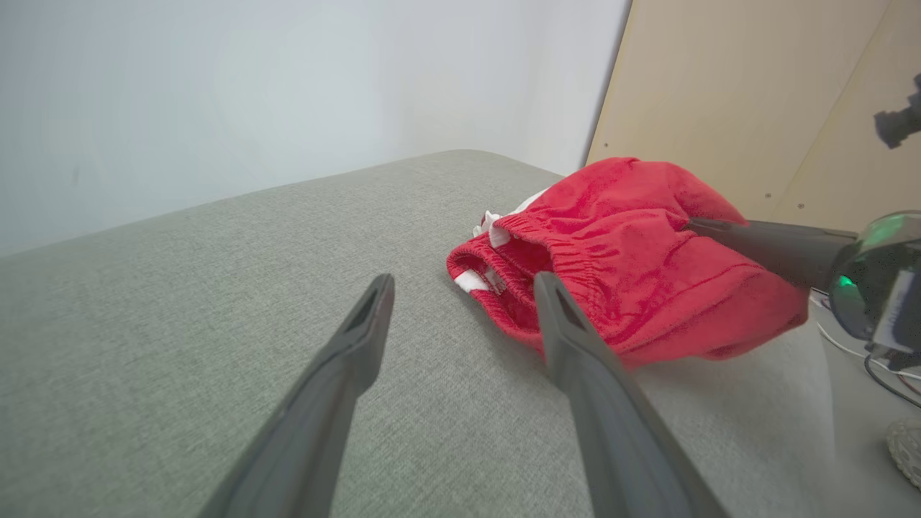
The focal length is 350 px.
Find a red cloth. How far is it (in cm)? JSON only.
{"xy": [679, 299], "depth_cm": 17.3}
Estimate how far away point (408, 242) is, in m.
0.269
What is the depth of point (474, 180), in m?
0.410
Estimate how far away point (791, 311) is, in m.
0.166
